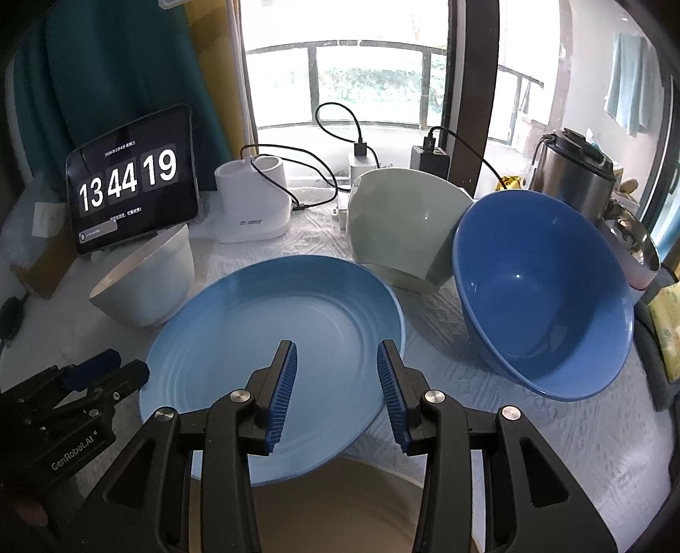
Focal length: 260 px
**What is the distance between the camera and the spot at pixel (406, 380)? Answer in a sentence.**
The spot at pixel (406, 380) lies at roughly 8.8 centimetres from the camera.

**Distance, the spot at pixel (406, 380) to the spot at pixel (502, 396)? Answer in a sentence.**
A string stretched from the spot at pixel (406, 380) to the spot at pixel (502, 396) would measure 13.7 centimetres.

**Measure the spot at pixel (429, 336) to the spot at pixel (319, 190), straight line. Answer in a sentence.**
The estimated distance from the spot at pixel (319, 190) to the spot at pixel (429, 336) is 25.9 centimetres.

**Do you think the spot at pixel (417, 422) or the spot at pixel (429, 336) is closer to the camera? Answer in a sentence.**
Of the spot at pixel (417, 422) and the spot at pixel (429, 336), the one in front from the camera's view is the spot at pixel (417, 422).

